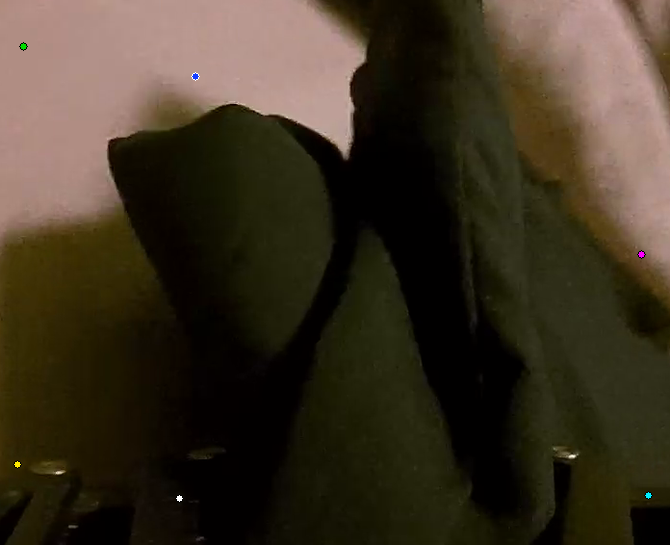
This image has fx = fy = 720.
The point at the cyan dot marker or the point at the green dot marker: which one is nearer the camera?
point at the cyan dot marker

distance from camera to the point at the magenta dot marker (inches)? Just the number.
18.8

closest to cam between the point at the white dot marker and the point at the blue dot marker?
point at the white dot marker

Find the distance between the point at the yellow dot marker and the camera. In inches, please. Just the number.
7.0

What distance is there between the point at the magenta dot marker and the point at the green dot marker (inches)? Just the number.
16.4

